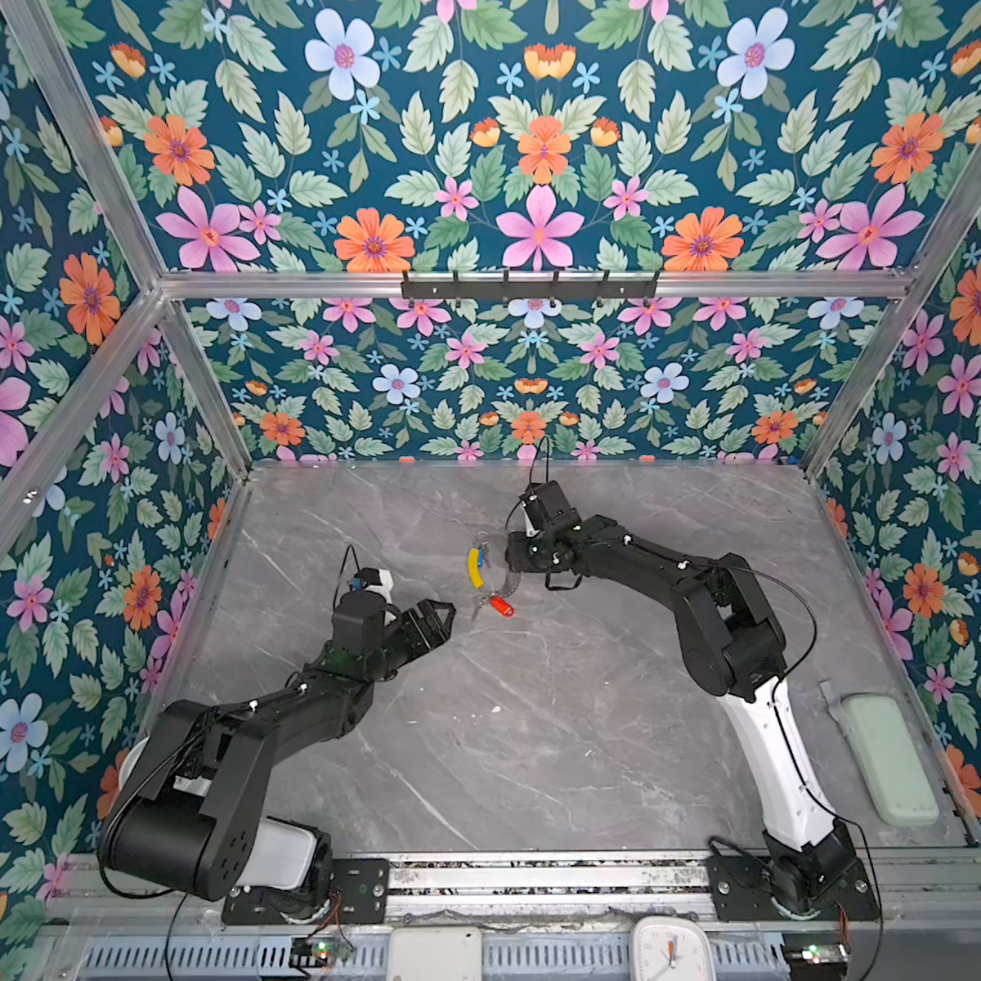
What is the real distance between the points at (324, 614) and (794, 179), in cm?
97.2
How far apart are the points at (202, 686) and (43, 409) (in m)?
0.449
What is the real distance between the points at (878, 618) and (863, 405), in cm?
39.0
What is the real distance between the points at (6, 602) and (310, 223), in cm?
64.0
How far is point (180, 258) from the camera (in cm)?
92.9
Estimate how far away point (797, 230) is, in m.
0.899
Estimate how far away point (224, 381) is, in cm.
111.1
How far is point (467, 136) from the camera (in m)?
0.797
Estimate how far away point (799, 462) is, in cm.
125.4
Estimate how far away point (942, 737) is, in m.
0.924
